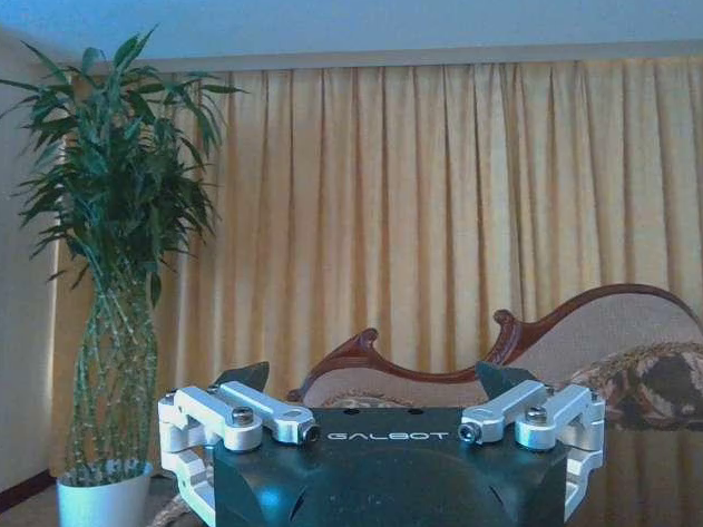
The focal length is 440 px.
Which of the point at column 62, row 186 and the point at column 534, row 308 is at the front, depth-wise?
point at column 62, row 186

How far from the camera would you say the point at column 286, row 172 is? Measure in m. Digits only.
2.45

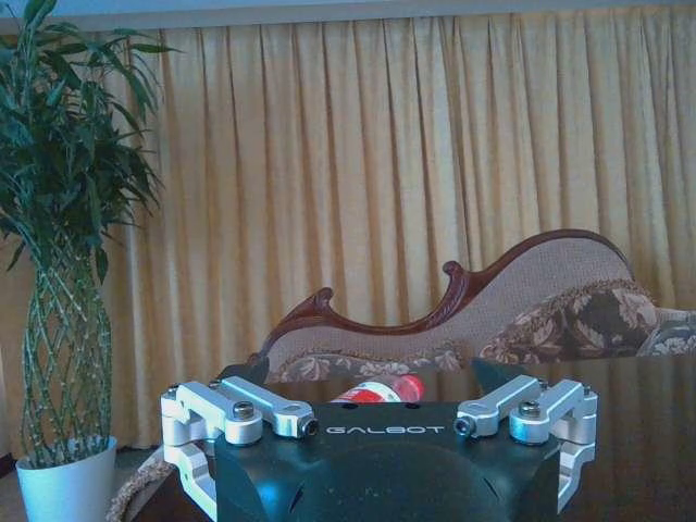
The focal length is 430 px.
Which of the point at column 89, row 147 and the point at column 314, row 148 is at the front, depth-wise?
point at column 89, row 147

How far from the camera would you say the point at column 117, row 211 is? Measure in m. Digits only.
1.80

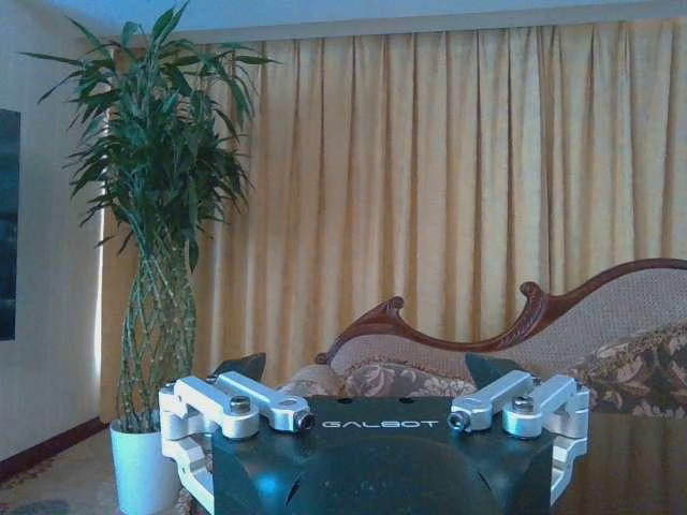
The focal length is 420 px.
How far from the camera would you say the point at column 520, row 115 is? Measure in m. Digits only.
2.23

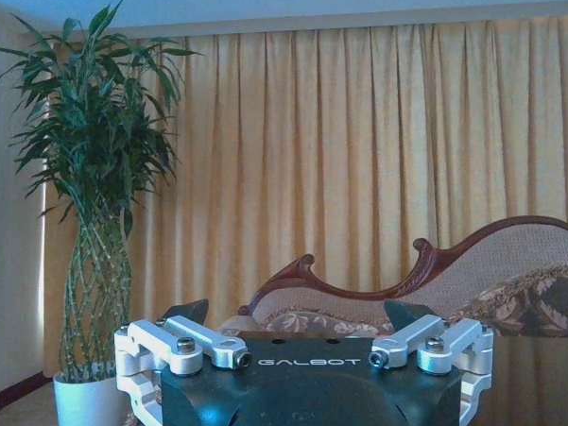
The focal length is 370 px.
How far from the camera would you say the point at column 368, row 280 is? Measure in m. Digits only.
2.32

